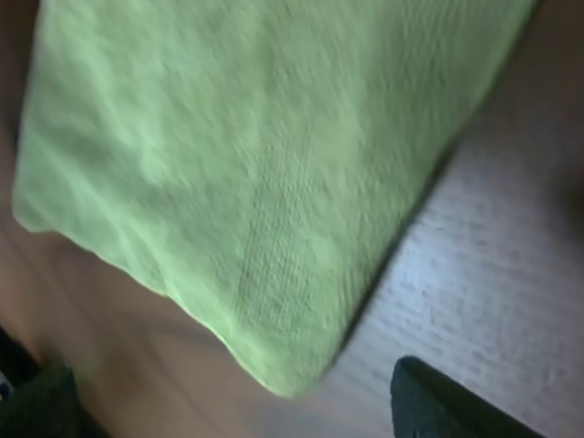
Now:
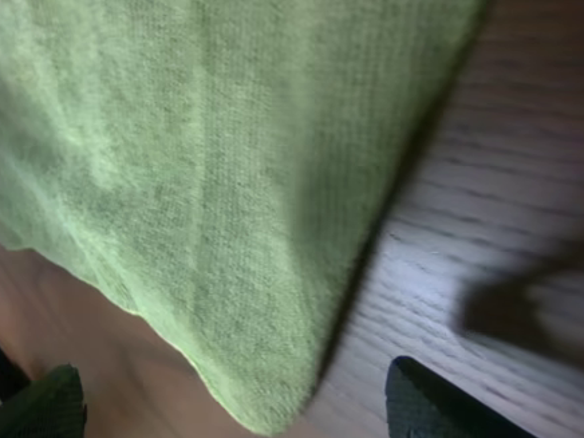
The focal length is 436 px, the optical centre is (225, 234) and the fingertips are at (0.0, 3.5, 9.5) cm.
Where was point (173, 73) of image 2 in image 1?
[234, 91]
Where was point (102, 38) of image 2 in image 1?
[168, 54]
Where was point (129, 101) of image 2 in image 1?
[188, 110]
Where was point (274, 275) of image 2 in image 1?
[314, 264]
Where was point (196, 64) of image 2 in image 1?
[257, 87]
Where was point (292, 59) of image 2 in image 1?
[345, 93]
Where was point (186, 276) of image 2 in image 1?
[233, 263]
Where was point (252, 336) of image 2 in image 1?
[289, 314]
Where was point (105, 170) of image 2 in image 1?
[154, 166]
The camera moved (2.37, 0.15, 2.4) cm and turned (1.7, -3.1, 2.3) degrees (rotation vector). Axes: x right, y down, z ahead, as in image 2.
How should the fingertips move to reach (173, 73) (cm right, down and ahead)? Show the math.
Match in image 1: (234, 91)
Lens distortion: small
With the camera's turn undone = (234, 91) rotated by (-1.7, 3.1, -2.3) degrees = (252, 104)
Parallax in x = 252 - 173 = 79 px
Pixels from centre = 252 - 225 = 27 px
Depth = (focal length * move right - pixels from centre * move ahead) / parallax = (436 * 2.37 - 27 * 2.4) / 79 = (1033.32 - 64.8) / 79 = 968.52 / 79 = 12.3 cm
Right of the camera = (x - centre x) * depth / focal length = (173 - 225) * 12.3 / 436 = -1.5 cm
Down from the camera = (y - centre y) * depth / focal length = (73 - 234) * 12.3 / 436 = -4.5 cm
From the fingertips = (right, down, depth) - fingertips = (-1.5, -4.5, 12.3) - (0.0, 3.5, 9.5) = (-1.5, -8.0, 2.8) cm
Between the fingers? no
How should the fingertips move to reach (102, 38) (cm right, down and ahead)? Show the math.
Match in image 1: (168, 54)
Lens distortion: small
With the camera's turn undone = (168, 54) rotated by (-1.7, 3.1, -2.3) degrees = (186, 72)
Parallax in x = 186 - 102 = 84 px
Pixels from centre = 186 - 225 = -39 px
Depth = (focal length * move right - pixels from centre * move ahead) / parallax = (436 * 2.37 - (-39) * 2.4) / 84 = (1033.32 - (-93.6)) / 84 = 1126.92 / 84 = 13.4 cm
Right of the camera = (x - centre x) * depth / focal length = (102 - 225) * 13.4 / 436 = -3.8 cm
Down from the camera = (y - centre y) * depth / focal length = (38 - 234) * 13.4 / 436 = -6.0 cm
From the fingertips = (right, down, depth) - fingertips = (-3.8, -6.0, 13.4) - (0.0, 3.5, 9.5) = (-3.8, -9.5, 3.9) cm
Between the fingers? no
